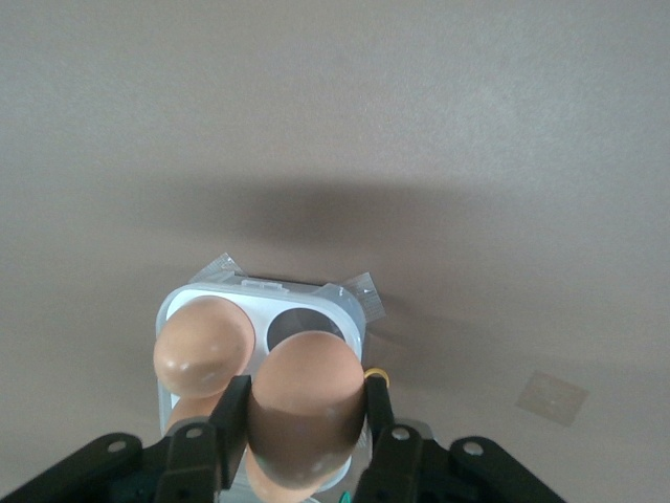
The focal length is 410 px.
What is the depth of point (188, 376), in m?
0.173
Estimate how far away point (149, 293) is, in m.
0.238
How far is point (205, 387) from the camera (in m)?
0.177
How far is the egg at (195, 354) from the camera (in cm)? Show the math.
True size ≈ 4.6 cm
Opposite edges: (165, 387), (239, 308)
Size in pixels = √((239 - 165)² + (387 - 308)²) = 108 px
Depth = focal length · true size / size in pixels = 410 · 4.6 / 108 = 17.5 cm
